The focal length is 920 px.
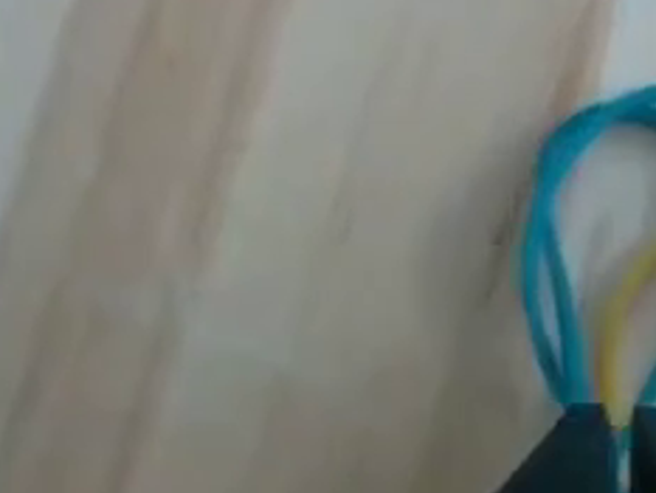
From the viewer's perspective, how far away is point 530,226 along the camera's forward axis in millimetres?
122

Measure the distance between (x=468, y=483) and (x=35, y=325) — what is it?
2.28 inches

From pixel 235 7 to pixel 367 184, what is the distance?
0.031 meters

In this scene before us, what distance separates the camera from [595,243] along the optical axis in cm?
12.2

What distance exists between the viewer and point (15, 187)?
0.428 feet

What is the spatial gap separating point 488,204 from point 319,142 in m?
0.024

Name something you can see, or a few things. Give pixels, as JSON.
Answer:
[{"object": "blue band", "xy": [640, 246]}]

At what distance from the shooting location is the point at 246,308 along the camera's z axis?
0.124 metres

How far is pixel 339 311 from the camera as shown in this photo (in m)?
0.123

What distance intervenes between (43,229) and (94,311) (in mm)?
13

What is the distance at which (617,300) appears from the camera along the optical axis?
0.120 metres

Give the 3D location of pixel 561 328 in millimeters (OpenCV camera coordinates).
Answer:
(31, 11, 119)

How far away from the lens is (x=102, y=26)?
135 millimetres

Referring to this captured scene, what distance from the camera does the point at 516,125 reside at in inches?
5.00

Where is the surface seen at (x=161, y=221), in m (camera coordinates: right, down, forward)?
(-0.020, -0.003, 0.128)
